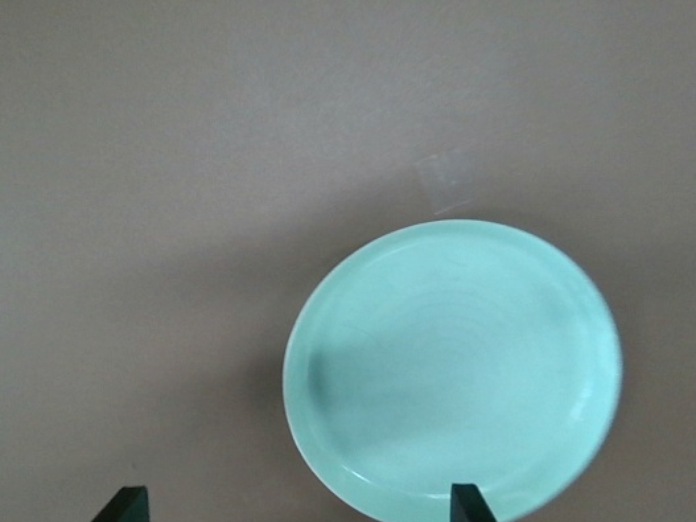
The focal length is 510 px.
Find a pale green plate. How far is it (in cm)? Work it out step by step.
Pixel: (454, 353)
Endpoints: (285, 400), (618, 349)
Size in the image = sqrt((618 - 285)^2 + (400 - 349)^2) = 337 px
Real size ≈ 18.4 cm
Depth = focal length * real size / size in the image = 510 * 18.4 / 337 = 27.8 cm
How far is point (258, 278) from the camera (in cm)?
28.8
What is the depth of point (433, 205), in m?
0.277
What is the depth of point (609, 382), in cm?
28.0
